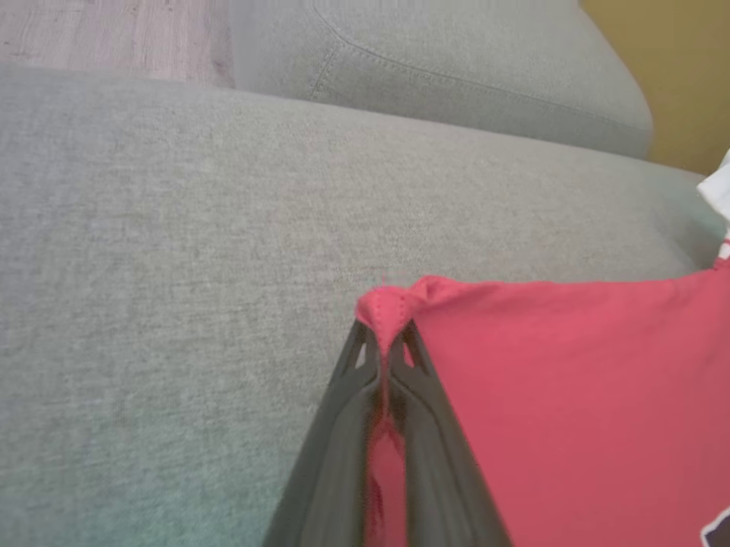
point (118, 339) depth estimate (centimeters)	10.9
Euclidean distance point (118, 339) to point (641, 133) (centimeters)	66.1
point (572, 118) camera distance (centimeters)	45.1
